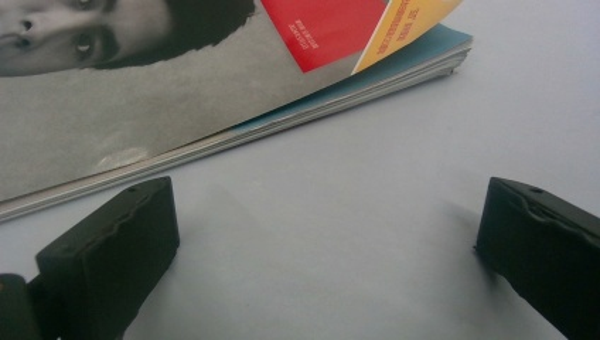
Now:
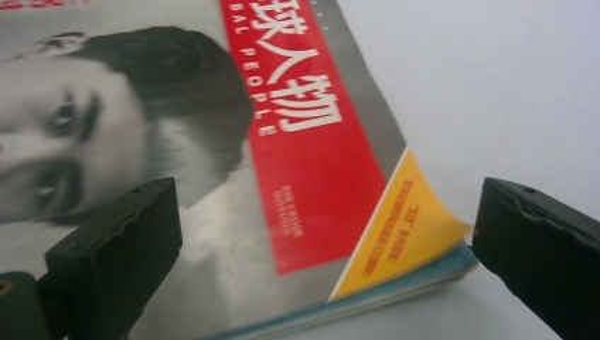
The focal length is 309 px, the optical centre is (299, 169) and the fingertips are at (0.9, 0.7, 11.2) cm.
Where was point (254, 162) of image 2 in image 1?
[266, 9]
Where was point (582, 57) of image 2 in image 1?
out of view
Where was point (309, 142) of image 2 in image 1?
out of view
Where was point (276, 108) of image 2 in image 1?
out of view
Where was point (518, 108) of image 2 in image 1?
out of view
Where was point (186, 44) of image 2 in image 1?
out of view
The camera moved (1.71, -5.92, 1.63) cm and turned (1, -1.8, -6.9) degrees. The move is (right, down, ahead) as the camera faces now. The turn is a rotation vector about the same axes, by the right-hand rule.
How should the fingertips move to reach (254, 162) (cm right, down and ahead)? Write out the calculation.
In image 1: (266, 9)
Lens distortion: small
Without the rotation = (266, 9) rotated by (-1, 1.8, 6.9) degrees = (295, 14)
Disparity in y = 14 - 162 = -148 px
Pixels from centre = 14 - 169 = -155 px
Depth = (focal length × move down - pixels from centre × move ahead) / disparity = (309 × (-5.92) - (-155) × 1.63) / (-148) = (-1829.28 - (-252.65)) / (-148) = -1576.63 / (-148) = 10.7 cm
Right of the camera = (x - centre x) × depth / focal length = (254 - 299) × 10.7 / 309 = -1.6 cm
Down from the camera = (y - centre y) × depth / focal length = (162 - 169) × 10.7 / 309 = -0.2 cm
Offset = (right, down, depth) - fingertips = (-1.6, -0.2, 10.7) - (0.9, 0.7, 11.2) = (-2.5, -0.9, -0.5) cm
Between the fingers? maybe
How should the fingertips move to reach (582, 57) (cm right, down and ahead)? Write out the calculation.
In image 1: out of view, so can't triangulate
Depth by eye ≈ 16.4 cm
Right of the camera = (x - centre x) × depth / focal length = (582 - 299) × 16.4 / 309 = 15.0 cm
Down from the camera = (y - centre y) × depth / focal length = (57 - 169) × 16.4 / 309 = -5.9 cm
Offset = (right, down, depth) - fingertips = (15.0, -5.9, 16.4) - (0.9, 0.7, 11.2) = (14.1, -6.6, 5.2) cm
Between the fingers? no
